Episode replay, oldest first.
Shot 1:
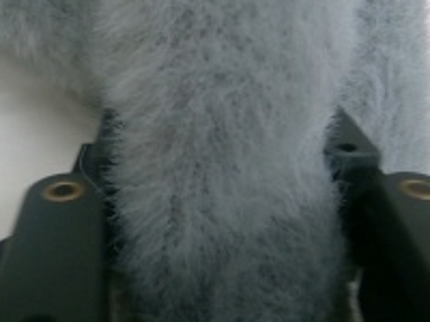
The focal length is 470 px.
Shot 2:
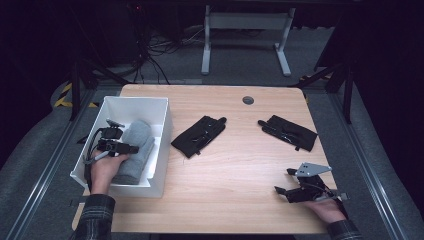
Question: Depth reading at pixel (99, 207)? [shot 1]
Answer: 71 mm.

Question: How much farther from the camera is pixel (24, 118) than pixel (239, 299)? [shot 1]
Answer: 38 mm.

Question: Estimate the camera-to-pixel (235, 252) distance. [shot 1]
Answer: 74 mm.

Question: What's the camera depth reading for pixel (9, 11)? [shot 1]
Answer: 92 mm.

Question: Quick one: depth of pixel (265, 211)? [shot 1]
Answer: 75 mm.

